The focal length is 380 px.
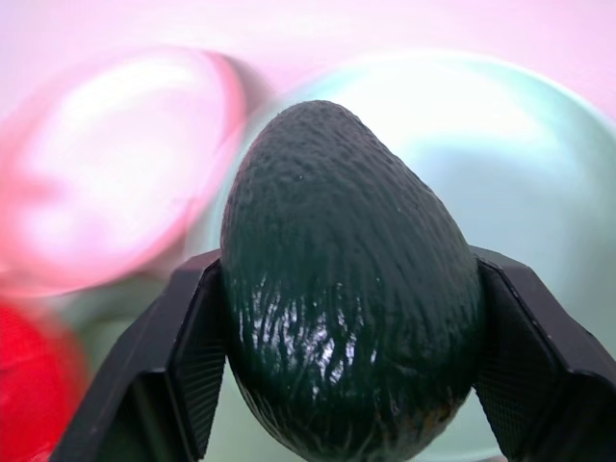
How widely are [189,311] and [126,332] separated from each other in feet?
0.035

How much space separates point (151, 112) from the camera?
26.8 centimetres

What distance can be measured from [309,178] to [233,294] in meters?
0.027

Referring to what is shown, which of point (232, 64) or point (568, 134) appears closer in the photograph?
point (568, 134)

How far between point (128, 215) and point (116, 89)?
0.120 m

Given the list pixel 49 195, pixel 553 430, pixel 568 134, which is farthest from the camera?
pixel 49 195

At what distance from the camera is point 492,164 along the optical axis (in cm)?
18.1

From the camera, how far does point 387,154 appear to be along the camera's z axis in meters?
0.087

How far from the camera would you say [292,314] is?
0.065 metres

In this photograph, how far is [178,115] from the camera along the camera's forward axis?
0.841 feet

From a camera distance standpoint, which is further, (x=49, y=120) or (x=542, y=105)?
(x=49, y=120)

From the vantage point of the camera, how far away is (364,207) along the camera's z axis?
0.234 feet

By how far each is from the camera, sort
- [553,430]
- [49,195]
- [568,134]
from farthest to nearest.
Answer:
[49,195] → [568,134] → [553,430]

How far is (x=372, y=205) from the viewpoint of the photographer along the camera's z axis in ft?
0.236

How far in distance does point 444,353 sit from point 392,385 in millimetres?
11

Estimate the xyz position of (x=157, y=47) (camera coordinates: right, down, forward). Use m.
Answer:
(-0.109, -0.136, 0.281)

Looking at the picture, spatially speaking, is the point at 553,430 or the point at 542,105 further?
the point at 542,105

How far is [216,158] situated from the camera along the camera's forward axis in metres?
0.216

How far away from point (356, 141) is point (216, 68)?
7.79 inches

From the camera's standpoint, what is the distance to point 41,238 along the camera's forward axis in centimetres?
24.2

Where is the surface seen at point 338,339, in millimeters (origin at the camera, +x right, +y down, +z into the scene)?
(6, 18, 62)

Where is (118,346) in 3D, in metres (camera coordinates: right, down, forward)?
(-0.030, 0.019, 0.061)
